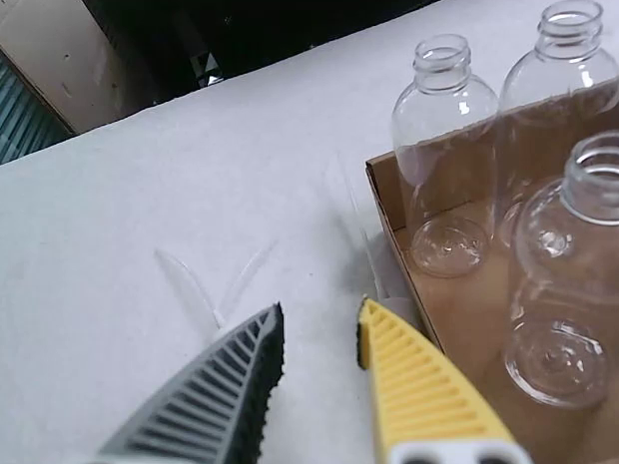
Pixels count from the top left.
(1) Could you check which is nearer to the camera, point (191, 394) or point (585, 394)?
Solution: Point (191, 394)
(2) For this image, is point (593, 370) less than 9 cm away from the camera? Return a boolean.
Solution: False
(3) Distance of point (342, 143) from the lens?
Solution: 32.0 cm
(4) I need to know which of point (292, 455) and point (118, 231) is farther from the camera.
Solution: Point (118, 231)
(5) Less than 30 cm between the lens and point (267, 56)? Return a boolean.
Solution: False
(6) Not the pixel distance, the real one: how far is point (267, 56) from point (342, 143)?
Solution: 31.7 cm
